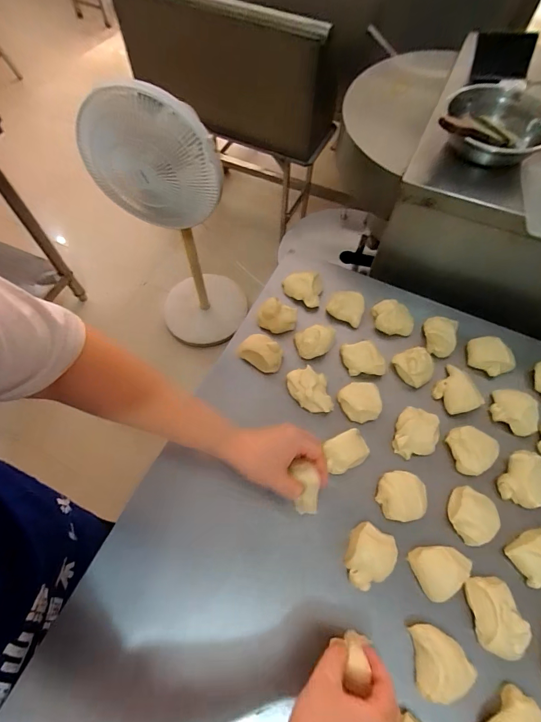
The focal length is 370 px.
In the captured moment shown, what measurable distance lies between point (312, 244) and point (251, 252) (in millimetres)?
563

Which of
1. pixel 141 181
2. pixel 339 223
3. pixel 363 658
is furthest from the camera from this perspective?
pixel 339 223

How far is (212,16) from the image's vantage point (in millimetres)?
1039

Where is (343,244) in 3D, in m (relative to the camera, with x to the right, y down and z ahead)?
(0.219, -0.350, 1.092)

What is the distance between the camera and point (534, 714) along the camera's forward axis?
1.304 feet

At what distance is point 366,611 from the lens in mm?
453

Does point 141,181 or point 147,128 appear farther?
point 141,181

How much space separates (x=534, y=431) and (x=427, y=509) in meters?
0.204

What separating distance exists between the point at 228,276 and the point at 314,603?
136.4cm

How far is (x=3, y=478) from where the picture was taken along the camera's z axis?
1.632 ft

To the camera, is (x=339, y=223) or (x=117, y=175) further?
(x=339, y=223)

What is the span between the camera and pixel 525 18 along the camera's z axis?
101.2 centimetres

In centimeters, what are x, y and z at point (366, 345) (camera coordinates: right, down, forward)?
(15.0, -2.5, 57.8)

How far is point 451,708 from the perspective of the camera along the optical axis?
0.422 m

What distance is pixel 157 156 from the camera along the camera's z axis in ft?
2.666

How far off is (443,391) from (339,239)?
669 millimetres

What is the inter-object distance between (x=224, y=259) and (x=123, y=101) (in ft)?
2.841

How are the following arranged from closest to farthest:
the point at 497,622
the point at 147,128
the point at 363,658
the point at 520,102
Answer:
the point at 363,658, the point at 497,622, the point at 520,102, the point at 147,128

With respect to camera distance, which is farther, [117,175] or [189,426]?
[117,175]

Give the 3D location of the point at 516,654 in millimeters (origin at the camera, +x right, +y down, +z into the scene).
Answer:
(276, 328, 421)

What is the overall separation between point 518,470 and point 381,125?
1041 millimetres

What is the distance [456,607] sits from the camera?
455 millimetres

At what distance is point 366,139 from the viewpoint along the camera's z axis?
1.138 metres
